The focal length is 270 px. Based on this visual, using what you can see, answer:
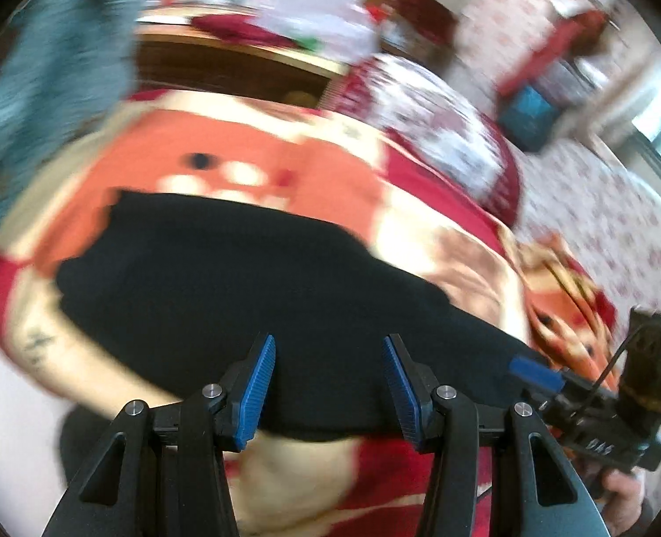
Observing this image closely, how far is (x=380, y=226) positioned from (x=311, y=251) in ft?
0.371

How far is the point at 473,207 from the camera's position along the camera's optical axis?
47.3cm

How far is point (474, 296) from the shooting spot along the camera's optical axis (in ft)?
1.004

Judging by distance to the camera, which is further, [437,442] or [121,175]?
[121,175]

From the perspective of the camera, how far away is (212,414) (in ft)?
0.215

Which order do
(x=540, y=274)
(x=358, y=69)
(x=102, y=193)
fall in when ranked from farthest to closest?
(x=358, y=69) > (x=540, y=274) > (x=102, y=193)

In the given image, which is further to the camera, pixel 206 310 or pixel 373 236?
pixel 373 236

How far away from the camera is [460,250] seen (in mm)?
329

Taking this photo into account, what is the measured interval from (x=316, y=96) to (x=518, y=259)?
2.065 ft

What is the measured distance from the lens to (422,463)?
168mm

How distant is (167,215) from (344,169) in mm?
192

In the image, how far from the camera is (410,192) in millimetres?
359

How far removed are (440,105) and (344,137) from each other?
0.319m

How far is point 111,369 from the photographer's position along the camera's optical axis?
12.3 cm

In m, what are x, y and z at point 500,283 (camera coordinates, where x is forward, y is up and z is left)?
(0.357, -0.021, -0.260)

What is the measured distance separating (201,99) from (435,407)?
411 mm

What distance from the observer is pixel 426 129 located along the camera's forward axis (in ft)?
1.510

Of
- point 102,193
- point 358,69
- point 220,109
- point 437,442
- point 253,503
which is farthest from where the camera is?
point 358,69

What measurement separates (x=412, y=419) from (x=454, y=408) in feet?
0.046

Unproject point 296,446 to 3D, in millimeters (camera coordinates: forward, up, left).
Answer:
(139, -109, 20)

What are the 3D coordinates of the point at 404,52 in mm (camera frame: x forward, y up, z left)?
(1065, 1154, -395)

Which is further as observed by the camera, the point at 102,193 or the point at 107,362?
the point at 102,193

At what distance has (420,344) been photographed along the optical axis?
0.638 ft
